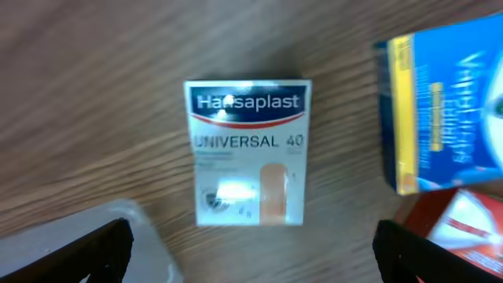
Horizontal side of the blue box near [441, 63] where the fingertips appear: left
Left/right direction to push the white Hansaplast box near [248, 114] to the blue box near [441, 63]: right.
Sliding the white Hansaplast box near [248, 114] over to the blue box near [441, 63] would move it in the image in this vertical direction: up.
